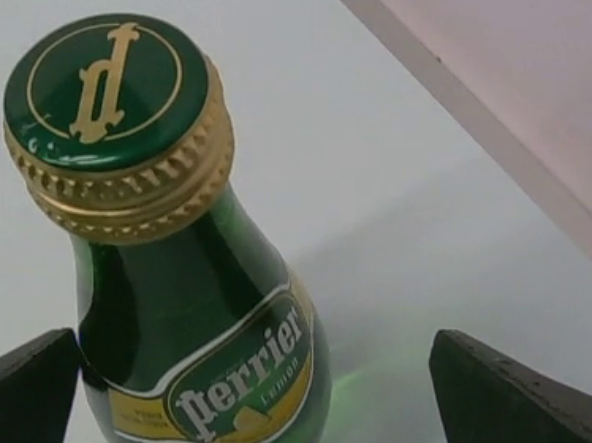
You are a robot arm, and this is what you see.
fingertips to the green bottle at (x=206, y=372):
0.9 inches
